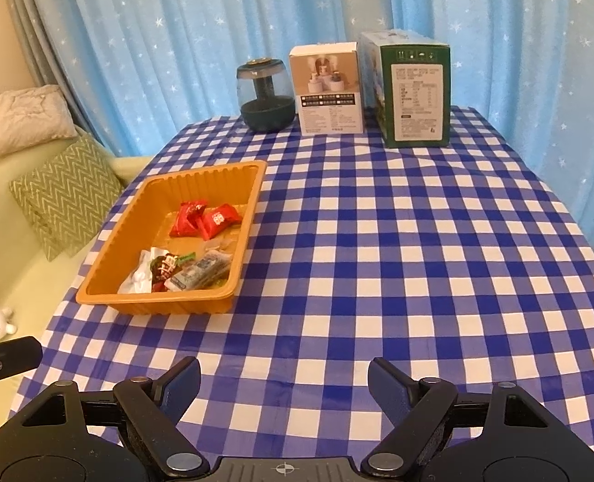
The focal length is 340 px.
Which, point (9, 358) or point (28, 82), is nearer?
point (9, 358)

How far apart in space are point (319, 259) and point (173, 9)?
1.013m

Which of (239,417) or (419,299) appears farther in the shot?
(419,299)

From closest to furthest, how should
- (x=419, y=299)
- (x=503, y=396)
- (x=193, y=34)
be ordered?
(x=503, y=396) → (x=419, y=299) → (x=193, y=34)

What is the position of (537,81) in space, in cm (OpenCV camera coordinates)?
(62.9, -44.1, 67.0)

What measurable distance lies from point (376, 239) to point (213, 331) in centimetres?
23.8

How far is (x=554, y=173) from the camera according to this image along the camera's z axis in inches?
31.44

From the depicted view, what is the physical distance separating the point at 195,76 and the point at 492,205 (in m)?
1.030

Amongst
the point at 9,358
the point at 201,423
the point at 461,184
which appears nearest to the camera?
the point at 9,358

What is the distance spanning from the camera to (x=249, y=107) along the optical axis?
2.494 ft

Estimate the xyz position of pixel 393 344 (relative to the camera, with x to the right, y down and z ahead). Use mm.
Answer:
(100, 103, 331)

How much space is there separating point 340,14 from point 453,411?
1.008m

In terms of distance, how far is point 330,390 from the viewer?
0.996ft

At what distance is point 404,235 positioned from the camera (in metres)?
0.448

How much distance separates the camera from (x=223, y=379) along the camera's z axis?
1.071ft

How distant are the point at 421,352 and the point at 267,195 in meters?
0.353

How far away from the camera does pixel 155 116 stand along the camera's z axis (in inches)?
49.92

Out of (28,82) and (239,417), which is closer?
(239,417)

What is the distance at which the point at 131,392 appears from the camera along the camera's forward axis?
3.06 inches

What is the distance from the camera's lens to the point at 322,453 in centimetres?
25.7

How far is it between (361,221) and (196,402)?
0.322 m

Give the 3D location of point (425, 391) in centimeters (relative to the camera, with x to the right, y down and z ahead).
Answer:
(3.7, 4.1, 8.6)

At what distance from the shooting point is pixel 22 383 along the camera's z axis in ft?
1.118
